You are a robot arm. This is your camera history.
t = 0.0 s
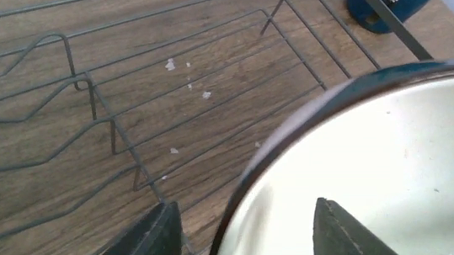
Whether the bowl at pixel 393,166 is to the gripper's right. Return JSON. {"answer": true}
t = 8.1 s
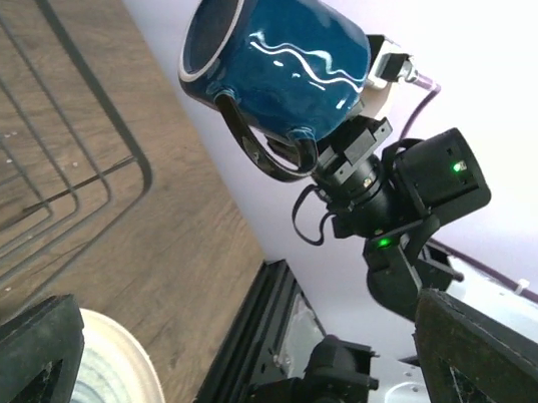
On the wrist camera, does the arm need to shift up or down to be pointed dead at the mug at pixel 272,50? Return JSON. {"answer": "up"}
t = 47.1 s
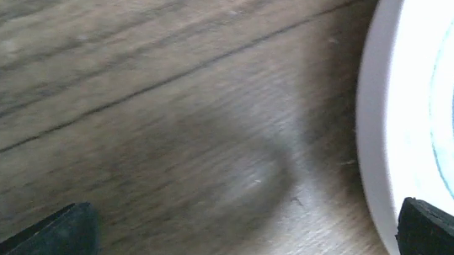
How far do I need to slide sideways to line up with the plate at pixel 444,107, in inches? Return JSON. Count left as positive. {"left_in": -3.2}
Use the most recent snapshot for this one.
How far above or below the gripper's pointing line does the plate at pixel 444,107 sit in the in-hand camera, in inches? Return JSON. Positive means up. {"up_in": 0.5}
